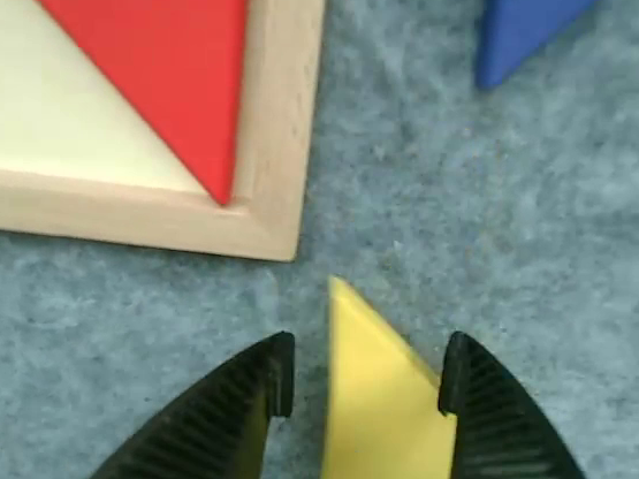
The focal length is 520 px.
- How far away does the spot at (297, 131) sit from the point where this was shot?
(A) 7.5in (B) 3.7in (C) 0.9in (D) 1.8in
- (B)
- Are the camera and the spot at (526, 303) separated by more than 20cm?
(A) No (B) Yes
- (A)
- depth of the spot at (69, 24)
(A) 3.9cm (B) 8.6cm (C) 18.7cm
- (B)
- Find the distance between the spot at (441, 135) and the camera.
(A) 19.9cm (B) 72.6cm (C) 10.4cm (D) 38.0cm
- (C)
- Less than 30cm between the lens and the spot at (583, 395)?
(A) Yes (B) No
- (A)
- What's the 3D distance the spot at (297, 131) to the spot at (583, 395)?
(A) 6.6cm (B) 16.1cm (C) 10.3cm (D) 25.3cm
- (C)
